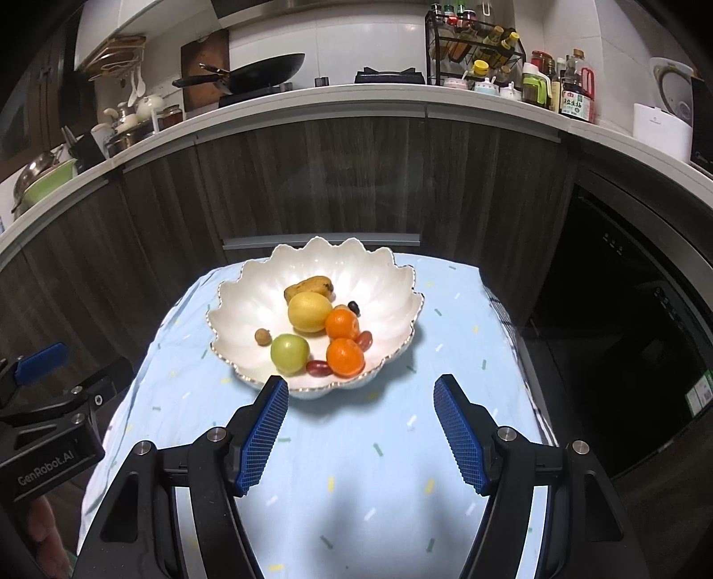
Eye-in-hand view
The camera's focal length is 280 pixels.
Q1. Tell me the distance between the camera and point column 408, row 275.
A: 37 cm
B: 55 cm
C: 81 cm
D: 119 cm
A1. A

Q2. Point column 412, row 143 vs point column 407, row 467, which is nearer the lens?
A: point column 412, row 143
B: point column 407, row 467
A2. B

Q3. Given point column 419, row 250 and point column 308, row 127, return the one farther from the camera.
A: point column 308, row 127
B: point column 419, row 250
A3. B

Q4. What's the distance from my viewpoint to point column 437, row 172?
A: 57 cm
B: 91 cm
A4. A

Q5. what is distance of point column 370, row 96 to the camera
A: 45 cm
B: 65 cm
A5. A

